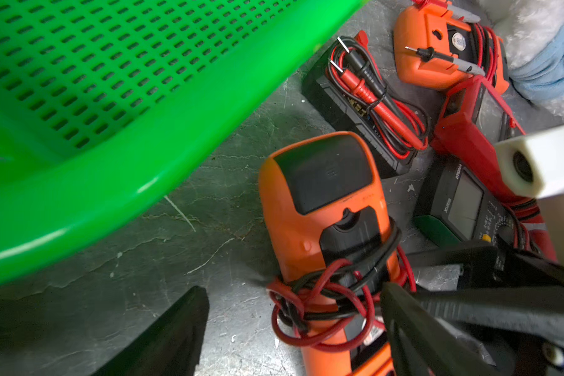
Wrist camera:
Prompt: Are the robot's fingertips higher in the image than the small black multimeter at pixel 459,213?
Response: No.

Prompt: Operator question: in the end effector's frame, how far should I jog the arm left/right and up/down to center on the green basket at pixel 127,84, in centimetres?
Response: Left 10.2 cm, then up 7.9 cm.

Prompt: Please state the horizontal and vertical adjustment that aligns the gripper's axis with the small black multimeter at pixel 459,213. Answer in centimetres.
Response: Right 15.8 cm, then down 3.1 cm.

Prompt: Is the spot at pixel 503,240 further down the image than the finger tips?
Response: No.

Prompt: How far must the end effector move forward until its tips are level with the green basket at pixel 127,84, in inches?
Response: 3.0 in.

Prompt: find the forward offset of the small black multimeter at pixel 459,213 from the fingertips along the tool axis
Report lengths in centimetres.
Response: 10.5 cm.

